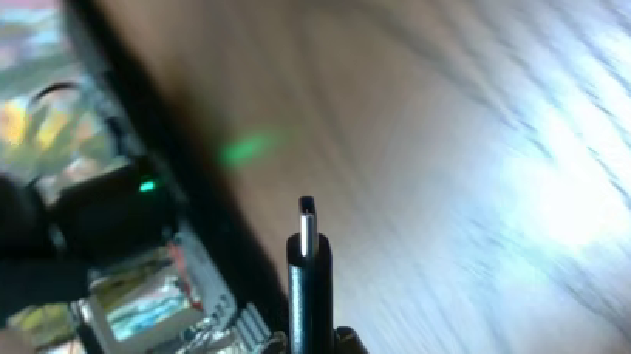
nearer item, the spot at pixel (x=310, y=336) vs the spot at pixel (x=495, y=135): the spot at pixel (x=310, y=336)
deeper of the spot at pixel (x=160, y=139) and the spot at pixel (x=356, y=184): the spot at pixel (x=160, y=139)
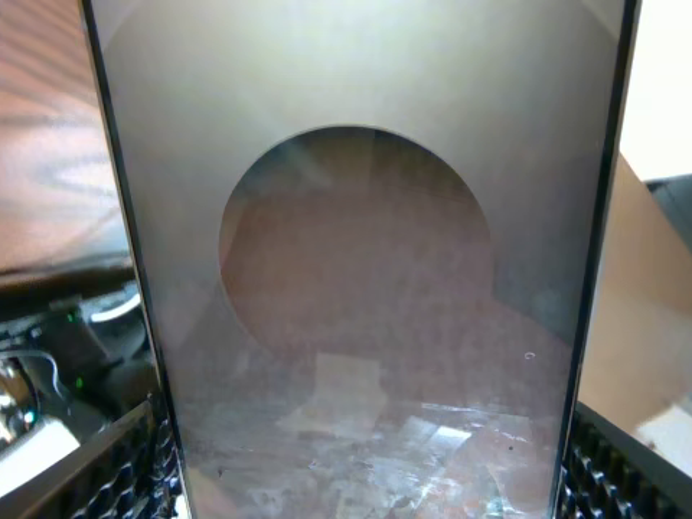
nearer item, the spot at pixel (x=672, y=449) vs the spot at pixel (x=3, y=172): the spot at pixel (x=3, y=172)
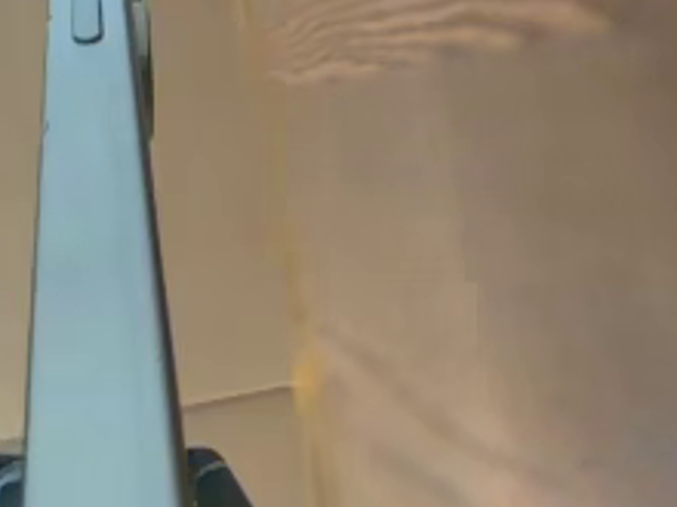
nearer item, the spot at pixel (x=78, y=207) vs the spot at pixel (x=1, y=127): the spot at pixel (x=78, y=207)
